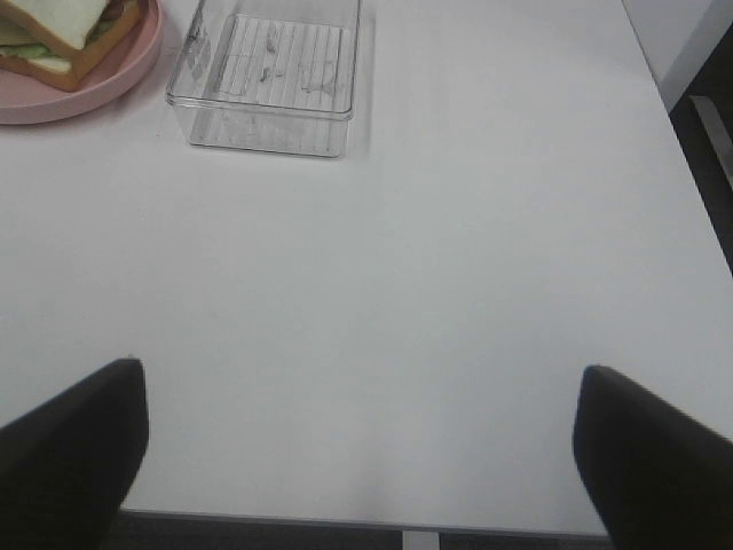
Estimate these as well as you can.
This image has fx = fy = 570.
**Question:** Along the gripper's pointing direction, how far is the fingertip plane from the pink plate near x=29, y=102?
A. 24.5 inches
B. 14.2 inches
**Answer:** B.

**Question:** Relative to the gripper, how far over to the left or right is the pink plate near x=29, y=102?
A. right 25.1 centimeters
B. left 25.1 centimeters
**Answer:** B.

